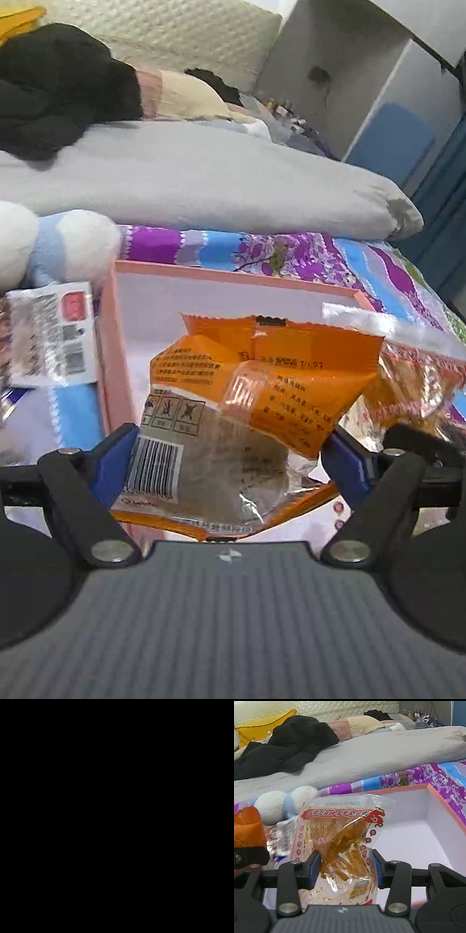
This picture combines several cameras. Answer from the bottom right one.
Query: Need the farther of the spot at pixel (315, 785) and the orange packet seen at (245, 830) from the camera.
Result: the spot at pixel (315, 785)
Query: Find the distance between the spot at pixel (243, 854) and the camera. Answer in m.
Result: 0.123 m
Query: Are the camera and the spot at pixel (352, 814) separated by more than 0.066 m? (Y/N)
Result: Y
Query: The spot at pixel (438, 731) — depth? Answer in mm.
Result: 859 mm
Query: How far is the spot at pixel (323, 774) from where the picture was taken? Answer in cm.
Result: 69.1 cm
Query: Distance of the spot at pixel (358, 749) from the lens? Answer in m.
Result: 0.835 m
